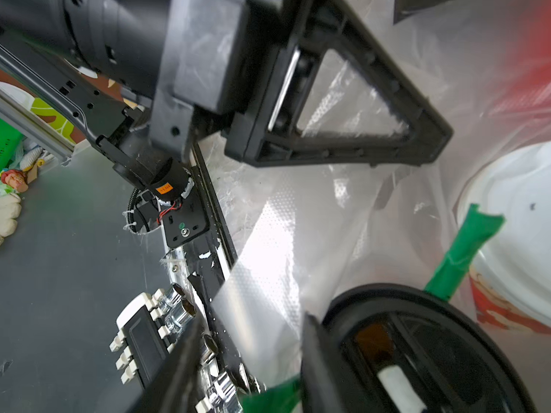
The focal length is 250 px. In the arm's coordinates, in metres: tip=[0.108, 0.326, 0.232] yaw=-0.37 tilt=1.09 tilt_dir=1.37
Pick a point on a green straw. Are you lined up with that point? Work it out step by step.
Green straw: at (480, 227)
Going straight down, the gripper lands at: (309, 359)
Gap right in the picture ≈ 0.084 m
Gap up in the picture ≈ 0.026 m
Picture right, in the arm's axes = (cos(yaw), sin(yaw)) = (cos(-0.37), sin(-0.37)) = (0.932, -0.362)
Picture up, in the arm's axes = (-sin(yaw), cos(yaw)) = (0.362, 0.932)
Move = gap right · picture right + gap up · picture up = 0.084 · (0.932, -0.362) + 0.026 · (0.362, 0.932) = (0.088, -0.006) m
Target = tip + move = (0.108, 0.326) + (0.088, -0.006) = (0.196, 0.320) m
Distance to move = √(0.088² + (-0.006)²) = 0.088 m
Lined up (within 0.02 m)? 0.088 ≥ 0.02, so no
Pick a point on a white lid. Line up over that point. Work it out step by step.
White lid: at (537, 263)
Going straight down, the gripper lands at: (309, 359)
Gap right in the picture ≈ 0.119 m
Gap up in the picture ≈ 0.025 m
Picture right, in the arm's axes = (cos(yaw), sin(yaw)) = (cos(-0.37), sin(-0.37)) = (0.932, -0.362)
Picture up, in the arm's axes = (-sin(yaw), cos(yaw)) = (0.362, 0.932)
Move = gap right · picture right + gap up · picture up = 0.119 · (0.932, -0.362) + 0.025 · (0.362, 0.932) = (0.120, -0.020) m
Target = tip + move = (0.108, 0.326) + (0.120, -0.020) = (0.228, 0.306) m
Distance to move = √(0.120² + (-0.020)²) = 0.122 m
Already lined up (within 0.02 m)? 0.122 ≥ 0.02, so no
